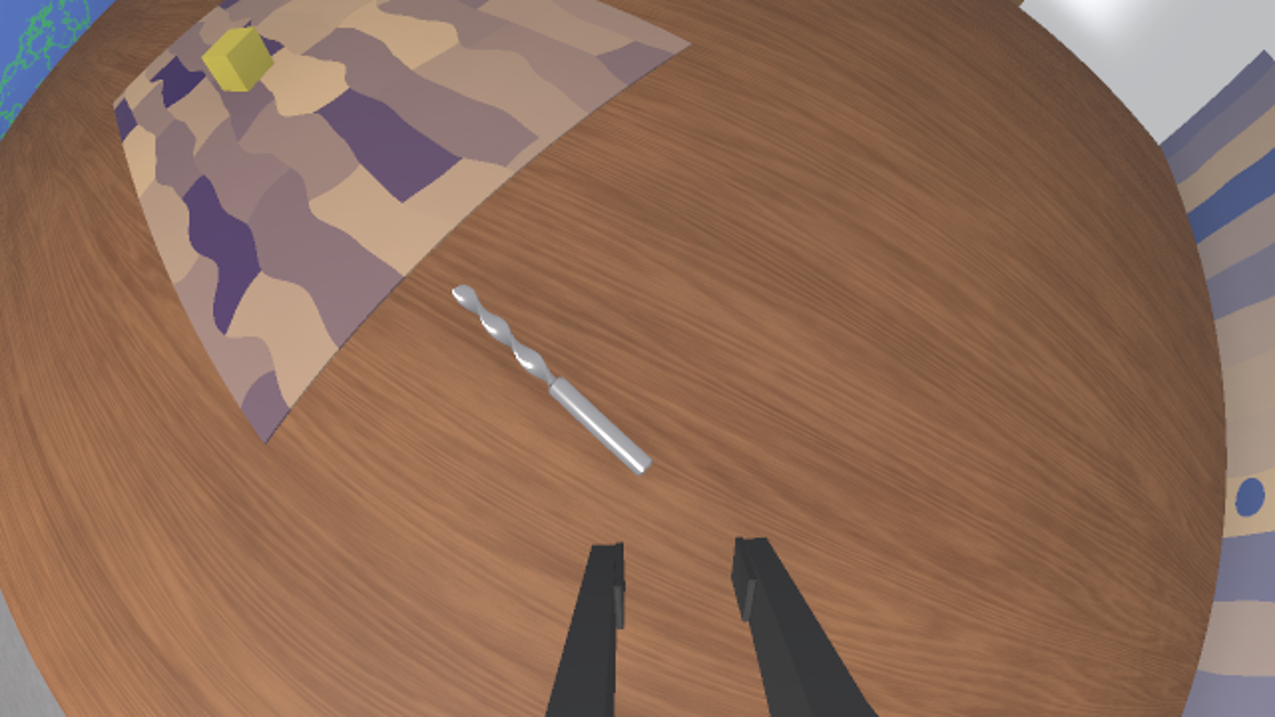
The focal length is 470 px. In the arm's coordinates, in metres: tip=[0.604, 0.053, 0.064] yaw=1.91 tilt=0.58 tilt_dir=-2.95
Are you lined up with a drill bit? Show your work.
Drill bit: at (558, 387)
Going straight down, the gripper lands at: (674, 557)
Gap right in the image ≈ -0.031 m
Gap up in the image ≈ 0.046 m
Image right, in the arm's axes = (cos(yaw), sin(yaw)) = (cos(1.91), sin(1.91)) = (-0.333, 0.943)
Image up, in the arm's axes = (-sin(yaw), cos(yaw)) = (-0.943, -0.333)
Move = gap right × image right + gap up × image up = -0.031 × (-0.333, 0.943) + 0.046 × (-0.943, -0.333) = (-0.033, -0.045) m
Target = tip + move = (0.604, 0.053) + (-0.033, -0.045) = (0.571, 0.008) m
Distance to move = √((-0.033)² + (-0.045)²) = 0.056 m
Lined up (within 0.02 m)? 0.056 ≥ 0.02, so no
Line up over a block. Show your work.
Block: at (238, 60)
Going straight down, the gripper lands at: (674, 557)
Gap right in the image ≈ -0.208 m
Gap up in the image ≈ 0.203 m
Image right, in the arm's axes = (cos(yaw), sin(yaw)) = (cos(1.91), sin(1.91)) = (-0.333, 0.943)
Image up, in the arm's axes = (-sin(yaw), cos(yaw)) = (-0.943, -0.333)
Move = gap right × image right + gap up × image up = -0.208 × (-0.333, 0.943) + 0.203 × (-0.943, -0.333) = (-0.122, -0.264) m
Target = tip + move = (0.604, 0.053) + (-0.122, -0.264) = (0.482, -0.211) m
Distance to move = √((-0.122)² + (-0.264)²) = 0.291 m
Lined up before the move (within 0.02 m)? 0.291 ≥ 0.02, so no
